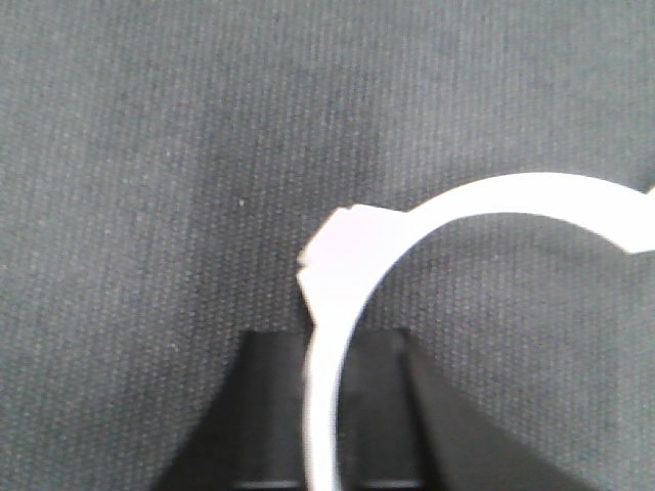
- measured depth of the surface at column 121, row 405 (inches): 5.3
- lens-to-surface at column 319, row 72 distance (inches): 6.0
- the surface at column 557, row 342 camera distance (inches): 5.5
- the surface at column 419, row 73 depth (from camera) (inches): 6.0
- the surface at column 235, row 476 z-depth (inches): 2.8
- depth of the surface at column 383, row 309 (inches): 5.5
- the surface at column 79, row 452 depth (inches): 5.2
